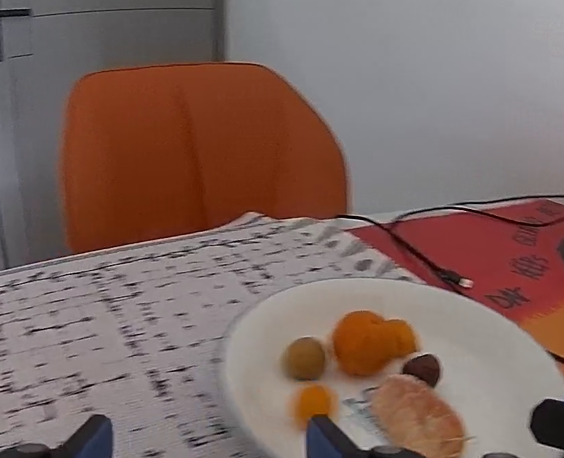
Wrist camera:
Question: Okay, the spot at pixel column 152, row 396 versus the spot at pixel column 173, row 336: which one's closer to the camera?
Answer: the spot at pixel column 152, row 396

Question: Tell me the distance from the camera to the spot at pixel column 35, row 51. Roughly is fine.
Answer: It's 140 centimetres away.

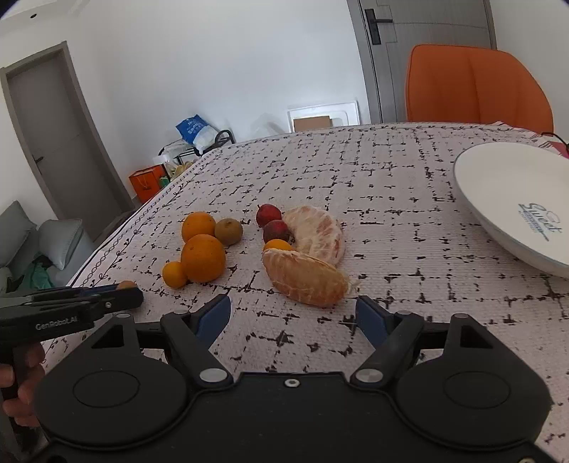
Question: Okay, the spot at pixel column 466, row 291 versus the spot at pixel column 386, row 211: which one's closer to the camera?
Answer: the spot at pixel column 466, row 291

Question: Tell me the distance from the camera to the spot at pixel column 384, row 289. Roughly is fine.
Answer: It's 18 centimetres away.

